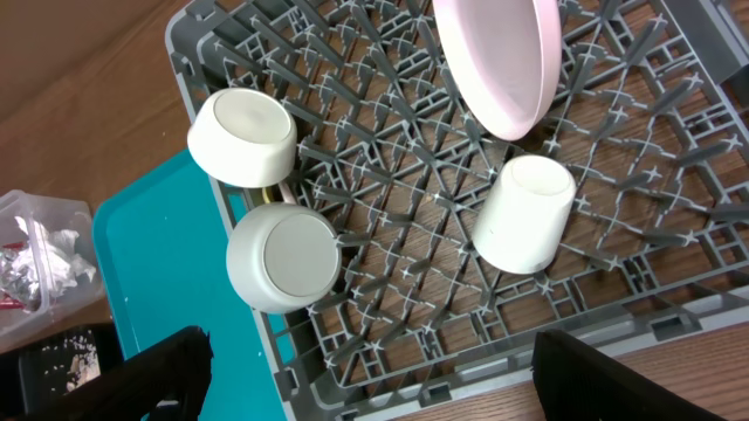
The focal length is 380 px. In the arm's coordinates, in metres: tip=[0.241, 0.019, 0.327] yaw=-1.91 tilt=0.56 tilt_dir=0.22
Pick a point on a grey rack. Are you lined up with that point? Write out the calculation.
Grey rack: at (414, 339)
Spot straight below the gripper: (469, 253)
Gap right in the image ≈ -0.057 m
Gap up in the image ≈ -0.096 m
Image right, in the arm's axes = (cos(yaw), sin(yaw)) = (cos(-1.91), sin(-1.91)) = (-0.333, -0.943)
Image up, in the arm's axes = (-sin(yaw), cos(yaw)) = (0.943, -0.333)
Move = gap right · image right + gap up · image up = -0.057 · (-0.333, -0.943) + (-0.096) · (0.943, -0.333) = (-0.072, 0.086) m
Goal = tip + move = (0.241, 0.019) + (-0.072, 0.086) = (0.169, 0.105) m
Length of the move = √((-0.072)² + 0.086²) = 0.112 m
Lined up (within 0.02 m)? 0.112 ≥ 0.02, so no
